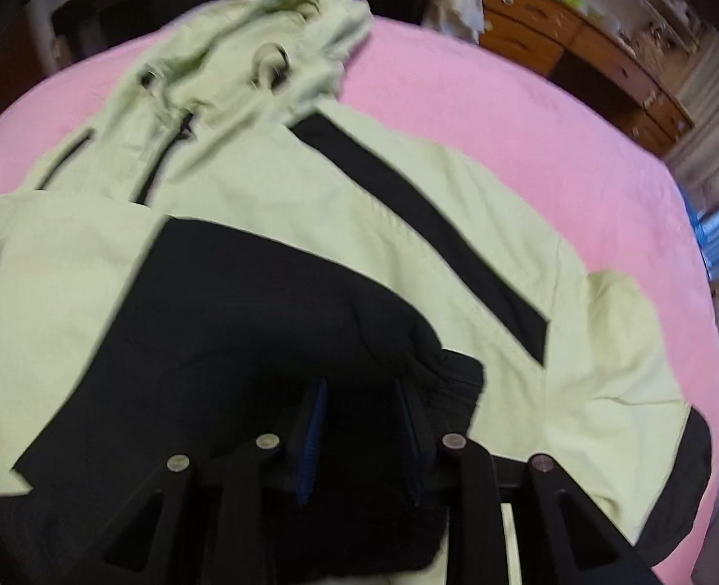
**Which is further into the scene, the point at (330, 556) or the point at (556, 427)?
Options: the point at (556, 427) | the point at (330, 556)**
the point at (556, 427)

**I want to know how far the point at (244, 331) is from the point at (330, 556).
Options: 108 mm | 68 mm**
108 mm

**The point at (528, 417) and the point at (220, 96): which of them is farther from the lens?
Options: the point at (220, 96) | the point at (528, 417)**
the point at (220, 96)

